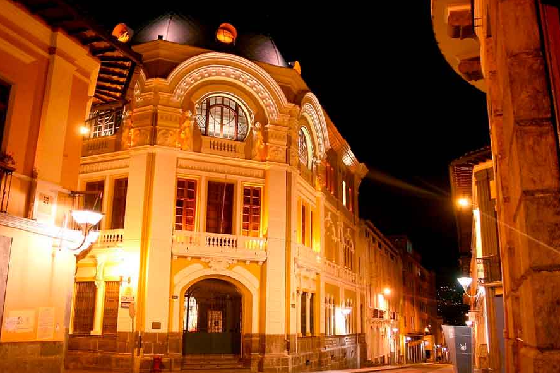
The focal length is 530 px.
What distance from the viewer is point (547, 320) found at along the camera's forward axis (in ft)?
12.1

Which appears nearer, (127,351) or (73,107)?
(73,107)

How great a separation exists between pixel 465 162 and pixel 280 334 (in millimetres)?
11456

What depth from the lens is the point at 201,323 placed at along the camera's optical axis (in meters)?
25.0

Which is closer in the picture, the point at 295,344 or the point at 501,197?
the point at 501,197

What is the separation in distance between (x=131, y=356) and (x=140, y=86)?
12.1 meters

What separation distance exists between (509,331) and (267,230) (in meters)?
18.7

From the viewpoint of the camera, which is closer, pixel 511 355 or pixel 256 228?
pixel 511 355

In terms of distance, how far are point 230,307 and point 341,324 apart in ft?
39.3

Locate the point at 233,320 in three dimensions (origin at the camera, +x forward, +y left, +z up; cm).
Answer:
(2551, 222, -639)

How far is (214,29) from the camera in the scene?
2821 centimetres

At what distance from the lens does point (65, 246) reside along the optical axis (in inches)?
489

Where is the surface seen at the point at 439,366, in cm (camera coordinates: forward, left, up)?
(4162, -1242, -1404)

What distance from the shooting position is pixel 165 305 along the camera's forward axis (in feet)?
76.3

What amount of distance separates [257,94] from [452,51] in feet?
55.9

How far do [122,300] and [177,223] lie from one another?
413cm

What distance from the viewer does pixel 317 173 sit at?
31892 millimetres

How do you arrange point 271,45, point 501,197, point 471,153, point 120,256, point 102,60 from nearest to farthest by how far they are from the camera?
point 501,197 → point 102,60 → point 471,153 → point 120,256 → point 271,45

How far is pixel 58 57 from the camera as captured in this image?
1266 cm

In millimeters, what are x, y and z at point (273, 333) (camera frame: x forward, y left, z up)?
(24762, 289, -6795)

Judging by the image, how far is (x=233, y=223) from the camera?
84.5 feet

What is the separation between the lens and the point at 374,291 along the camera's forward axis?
45508mm

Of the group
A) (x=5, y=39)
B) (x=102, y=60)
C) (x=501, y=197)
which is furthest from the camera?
(x=102, y=60)
